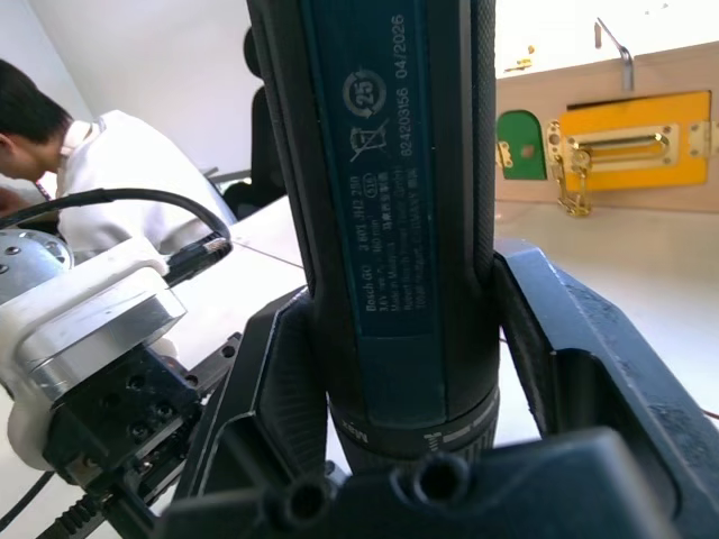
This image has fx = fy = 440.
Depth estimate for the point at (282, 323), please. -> Approximately 76 mm.
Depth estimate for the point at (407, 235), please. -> Approximately 64 mm.
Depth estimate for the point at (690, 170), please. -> Approximately 321 mm.
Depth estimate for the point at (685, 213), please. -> Approximately 349 mm.
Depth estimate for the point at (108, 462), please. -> Approximately 133 mm.
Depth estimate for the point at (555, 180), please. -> Approximately 391 mm.
